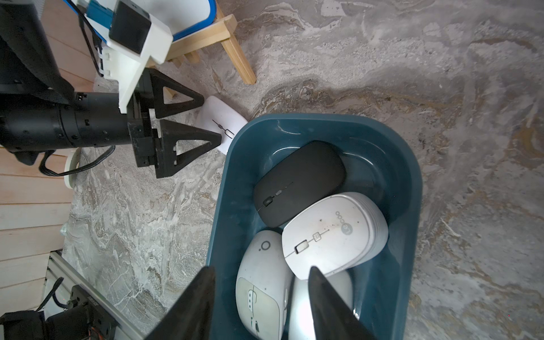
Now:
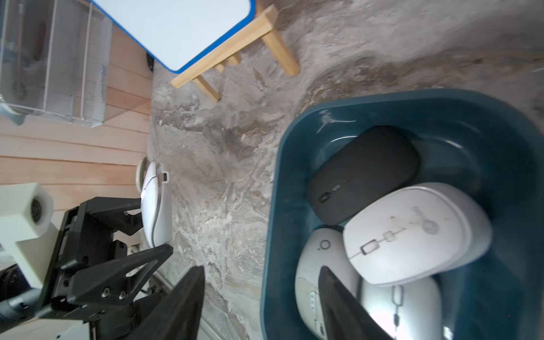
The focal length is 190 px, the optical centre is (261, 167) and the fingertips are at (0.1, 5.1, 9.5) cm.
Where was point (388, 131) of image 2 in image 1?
[323, 145]
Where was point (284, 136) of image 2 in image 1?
[235, 141]
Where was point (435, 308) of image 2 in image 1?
[348, 297]
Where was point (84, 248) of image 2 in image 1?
out of view
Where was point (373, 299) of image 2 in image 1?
[302, 294]
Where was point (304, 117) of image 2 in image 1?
[255, 124]
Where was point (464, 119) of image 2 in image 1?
[376, 143]
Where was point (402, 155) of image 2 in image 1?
[332, 168]
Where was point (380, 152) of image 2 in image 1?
[316, 163]
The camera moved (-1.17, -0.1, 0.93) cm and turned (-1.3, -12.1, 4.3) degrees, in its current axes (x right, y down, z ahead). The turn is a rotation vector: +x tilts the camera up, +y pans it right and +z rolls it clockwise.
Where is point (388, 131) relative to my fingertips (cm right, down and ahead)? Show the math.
Match in image 1: (323, 145)
Lens distortion: small
Corrected for the turn = (323, 145) rotated by (1.3, 12.1, -4.3) degrees = (369, 132)
Parallax in x = 369 − 388 = -19 px
Pixels from centre = 369 − 261 = 108 px
Depth = (focal length × move right − pixels from centre × move ahead) ÷ parallax = (190 × (-1.17) − 108 × 0.93) ÷ (-19) = (-222.3 − 100.44) ÷ (-19) = -322.74 ÷ (-19) = 17.0 cm
Right of the camera ≈ 11.5 cm
Down from the camera ≈ -3.0 cm
From the fingertips = (right, down, depth) − fingertips = (11.5, -3.0, 17.0) − (0.1, 5.1, 9.5) = (11.4, -8.1, 7.5) cm
Between the fingers? no
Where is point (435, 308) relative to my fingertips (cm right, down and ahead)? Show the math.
Match in image 1: (348, 297)
Lens distortion: small
Corrected for the turn = (348, 297) rotated by (1.3, 12.1, -4.3) degrees = (412, 299)
Parallax in x = 412 − 435 = -23 px
Pixels from centre = 412 − 261 = 151 px
Depth = (focal length × move right − pixels from centre × move ahead) ÷ parallax = (190 × (-1.17) − 151 × 0.93) ÷ (-23) = (-222.3 − 140.43) ÷ (-23) = -362.73 ÷ (-23) = 15.8 cm
Right of the camera ≈ 14.5 cm
Down from the camera ≈ 10.9 cm
From the fingertips = (right, down, depth) − fingertips = (14.5, 10.9, 15.8) − (0.1, 5.1, 9.5) = (14.4, 5.8, 6.3) cm
Between the fingers? no
